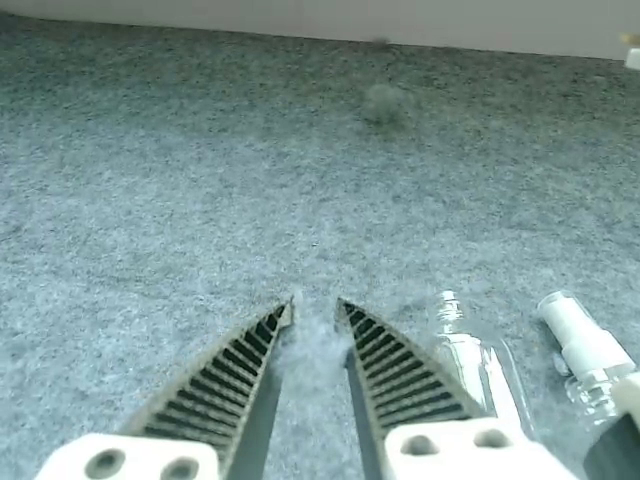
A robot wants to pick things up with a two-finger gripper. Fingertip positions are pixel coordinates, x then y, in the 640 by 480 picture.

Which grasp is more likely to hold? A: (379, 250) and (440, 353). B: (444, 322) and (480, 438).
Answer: B

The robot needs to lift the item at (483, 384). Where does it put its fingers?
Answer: [[413, 378], [524, 363]]

